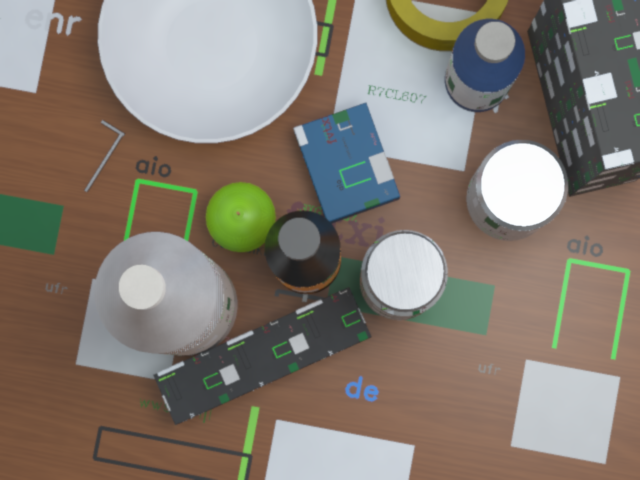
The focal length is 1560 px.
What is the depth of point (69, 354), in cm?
136.3
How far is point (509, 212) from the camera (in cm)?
125.7
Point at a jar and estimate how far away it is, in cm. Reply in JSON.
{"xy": [403, 275], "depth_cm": 122.2}
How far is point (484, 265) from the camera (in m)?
1.36
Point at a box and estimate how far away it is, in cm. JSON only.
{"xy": [262, 356], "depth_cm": 132.4}
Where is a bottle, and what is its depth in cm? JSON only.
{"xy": [164, 296], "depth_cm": 107.1}
